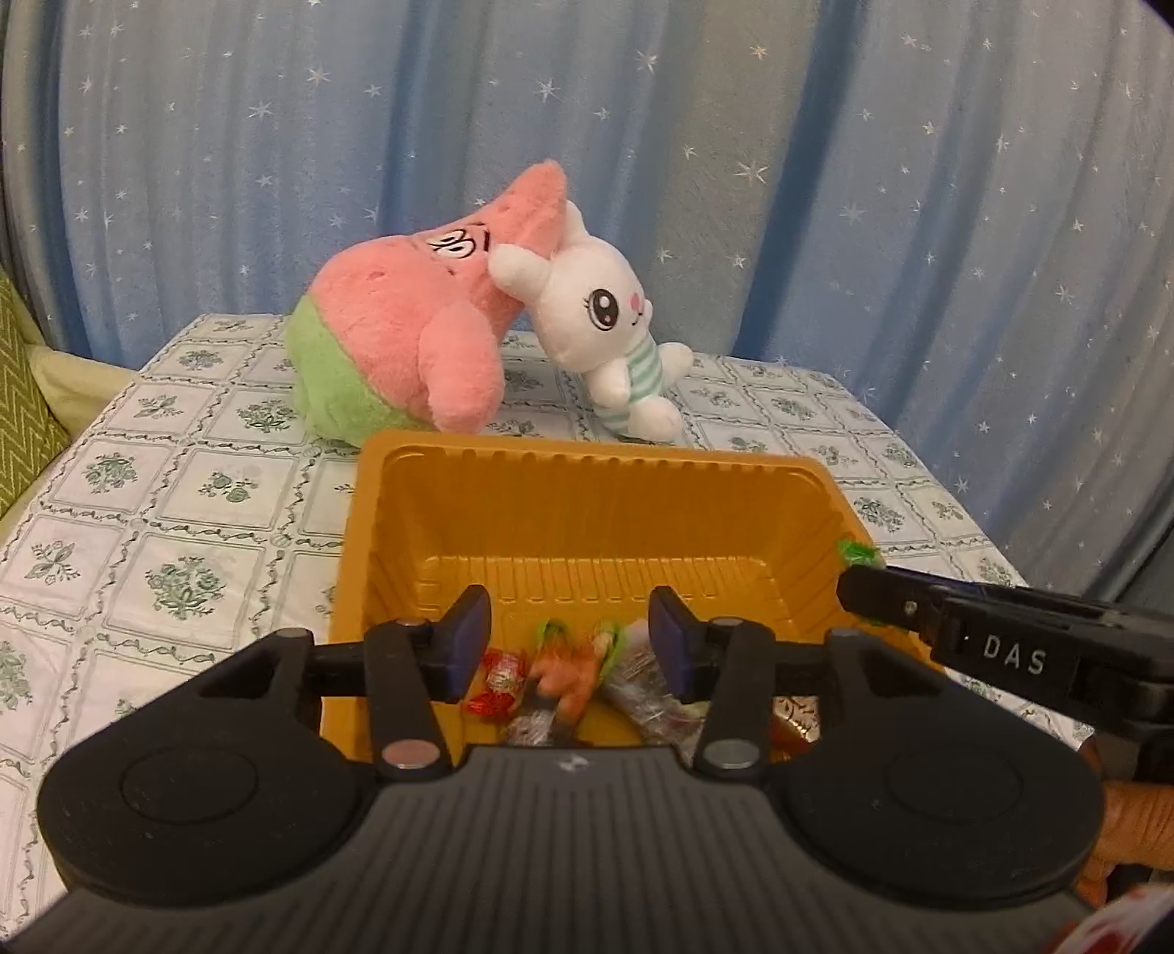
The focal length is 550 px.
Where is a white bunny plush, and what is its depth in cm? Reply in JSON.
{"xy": [585, 299], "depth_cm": 35.9}
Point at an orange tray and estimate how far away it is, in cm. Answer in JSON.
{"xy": [569, 531], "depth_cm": 30.6}
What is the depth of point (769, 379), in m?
0.615
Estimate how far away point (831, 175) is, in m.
0.573
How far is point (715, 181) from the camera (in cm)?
53.2
